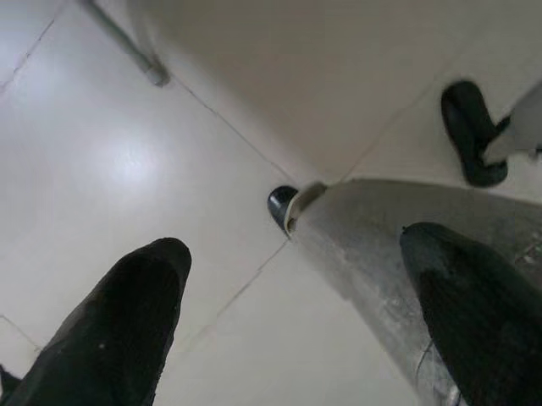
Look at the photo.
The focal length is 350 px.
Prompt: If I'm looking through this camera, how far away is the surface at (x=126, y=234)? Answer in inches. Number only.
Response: 24.8

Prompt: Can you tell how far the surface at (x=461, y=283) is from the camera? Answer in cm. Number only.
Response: 7.3

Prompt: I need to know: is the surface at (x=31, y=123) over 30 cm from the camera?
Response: Yes

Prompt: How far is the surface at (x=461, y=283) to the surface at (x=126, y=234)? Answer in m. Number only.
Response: 0.637

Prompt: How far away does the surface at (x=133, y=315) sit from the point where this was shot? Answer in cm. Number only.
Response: 6.9

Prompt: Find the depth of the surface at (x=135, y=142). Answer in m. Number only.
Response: 0.619

